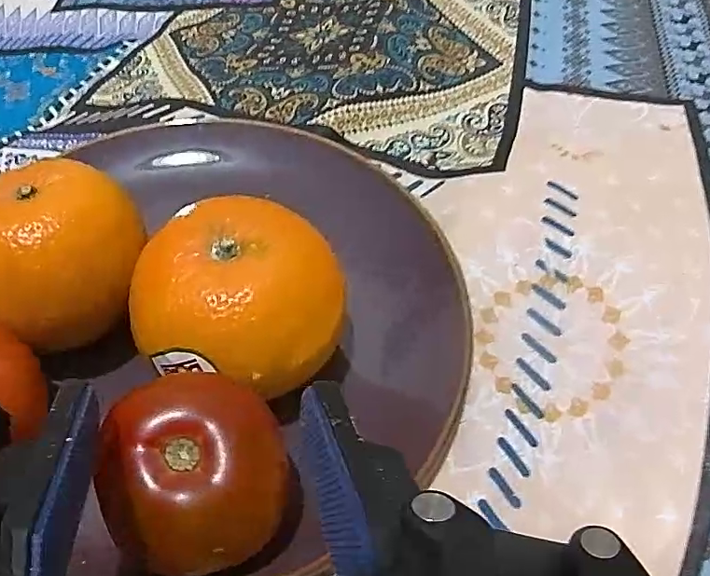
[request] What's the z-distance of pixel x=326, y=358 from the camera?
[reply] Approximately 16.5 centimeters.
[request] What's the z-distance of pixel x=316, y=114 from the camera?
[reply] Approximately 26.3 centimeters.
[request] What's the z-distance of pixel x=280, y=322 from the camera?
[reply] Approximately 15.0 centimeters.
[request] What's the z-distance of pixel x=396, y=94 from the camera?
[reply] Approximately 27.8 centimeters.
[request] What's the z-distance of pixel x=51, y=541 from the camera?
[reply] Approximately 6.9 centimeters.
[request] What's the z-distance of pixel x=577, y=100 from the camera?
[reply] Approximately 27.0 centimeters.
